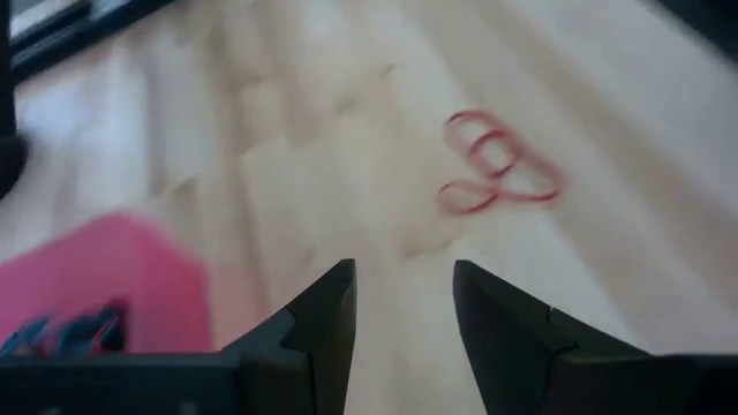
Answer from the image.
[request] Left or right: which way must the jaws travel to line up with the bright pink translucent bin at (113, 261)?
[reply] left
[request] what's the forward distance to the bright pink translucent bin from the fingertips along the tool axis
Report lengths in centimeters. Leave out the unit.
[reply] 12.6
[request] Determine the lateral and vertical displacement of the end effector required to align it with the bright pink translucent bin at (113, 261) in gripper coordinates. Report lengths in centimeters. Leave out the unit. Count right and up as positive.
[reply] (-18.6, -6.2)
